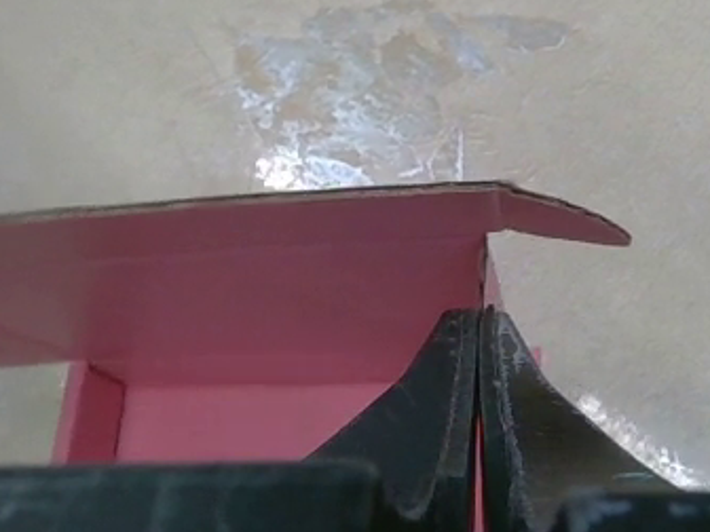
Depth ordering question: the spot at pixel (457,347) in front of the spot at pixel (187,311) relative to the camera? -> Yes.
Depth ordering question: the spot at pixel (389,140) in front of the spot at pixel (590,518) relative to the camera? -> No.
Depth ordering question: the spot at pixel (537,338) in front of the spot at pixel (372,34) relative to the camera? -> Yes.
